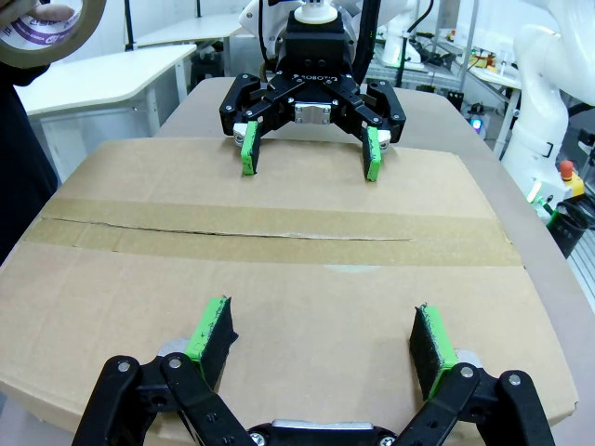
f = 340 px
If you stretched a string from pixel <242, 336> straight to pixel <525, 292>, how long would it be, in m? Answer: 0.158 meters
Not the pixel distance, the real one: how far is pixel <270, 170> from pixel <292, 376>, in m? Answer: 0.163 meters
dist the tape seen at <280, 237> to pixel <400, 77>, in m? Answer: 1.482 meters
